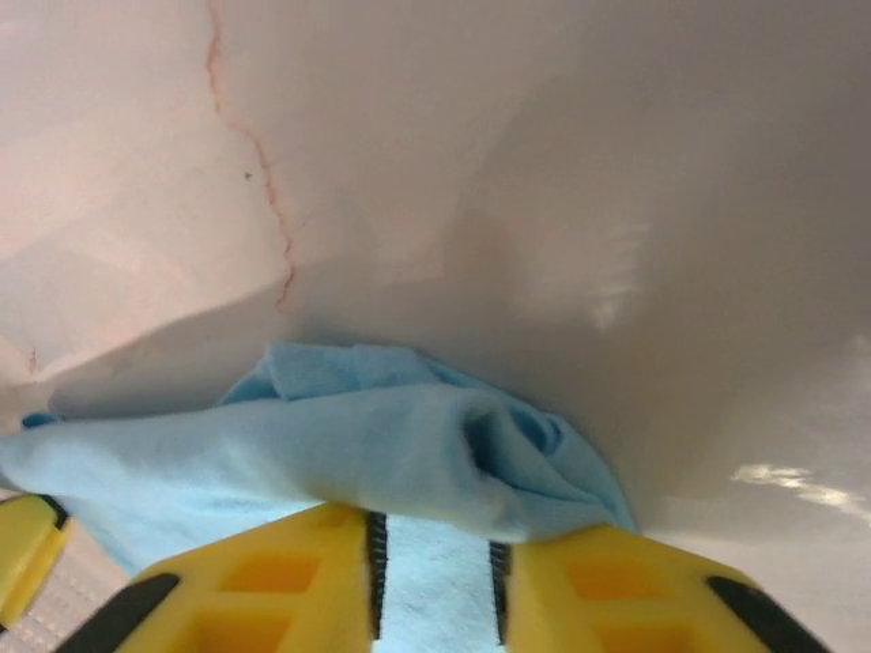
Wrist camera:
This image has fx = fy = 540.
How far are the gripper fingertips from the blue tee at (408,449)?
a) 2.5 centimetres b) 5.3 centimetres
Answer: a
